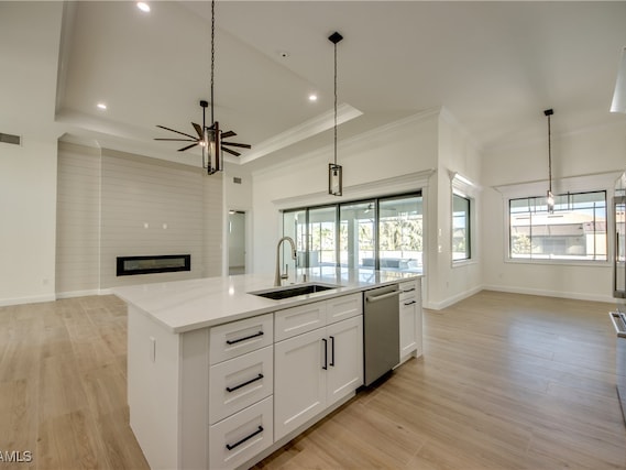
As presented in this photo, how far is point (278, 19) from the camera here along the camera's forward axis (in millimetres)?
2737

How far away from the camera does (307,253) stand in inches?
275

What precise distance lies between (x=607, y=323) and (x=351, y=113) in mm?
4950

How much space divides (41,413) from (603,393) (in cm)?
424

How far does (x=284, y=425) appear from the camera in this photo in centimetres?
156

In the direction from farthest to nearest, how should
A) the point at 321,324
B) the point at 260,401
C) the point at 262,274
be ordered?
the point at 262,274 > the point at 321,324 > the point at 260,401

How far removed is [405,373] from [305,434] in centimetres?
121

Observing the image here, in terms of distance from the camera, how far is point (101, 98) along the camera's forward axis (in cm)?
450

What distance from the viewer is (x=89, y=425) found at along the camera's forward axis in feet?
5.90

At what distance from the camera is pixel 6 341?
322 centimetres

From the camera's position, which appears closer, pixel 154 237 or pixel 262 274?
pixel 262 274

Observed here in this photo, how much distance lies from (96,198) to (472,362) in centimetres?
757

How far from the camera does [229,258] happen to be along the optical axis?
8.41 metres

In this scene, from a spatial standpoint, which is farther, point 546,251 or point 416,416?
point 546,251

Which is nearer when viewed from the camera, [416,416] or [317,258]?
[416,416]

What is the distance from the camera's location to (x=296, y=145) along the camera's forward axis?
6.23 metres

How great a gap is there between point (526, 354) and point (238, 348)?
10.4ft

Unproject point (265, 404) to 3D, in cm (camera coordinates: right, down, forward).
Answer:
(-25, 90, 146)

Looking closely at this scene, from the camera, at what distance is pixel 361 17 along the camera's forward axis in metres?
2.74

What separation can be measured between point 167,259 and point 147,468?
20.4 ft

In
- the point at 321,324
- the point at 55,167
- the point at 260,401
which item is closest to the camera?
the point at 260,401

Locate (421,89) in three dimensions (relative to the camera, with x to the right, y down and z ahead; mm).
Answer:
(1591, -2129, 4060)

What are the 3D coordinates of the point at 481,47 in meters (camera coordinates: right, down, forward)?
(1.94, -2.16, 3.21)
